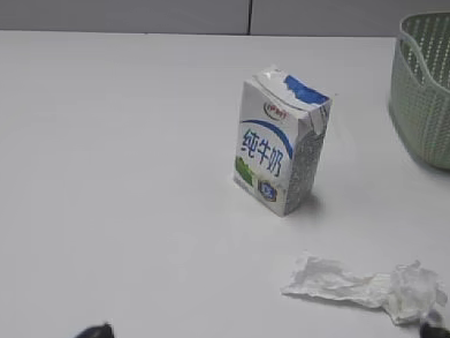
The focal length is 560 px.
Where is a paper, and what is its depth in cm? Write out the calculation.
Pixel: (409, 293)
Edges: (288, 285), (445, 295)
Span in pixels = √((445 - 288)² + (295 - 285)²) = 157 px
Actual span ≈ 10.6 cm
Distance = focal length · actual span / span in pixels = 560 · 10.6 / 157 = 37.8 cm
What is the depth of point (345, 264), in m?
0.425
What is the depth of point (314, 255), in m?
0.430
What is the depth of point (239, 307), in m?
0.391
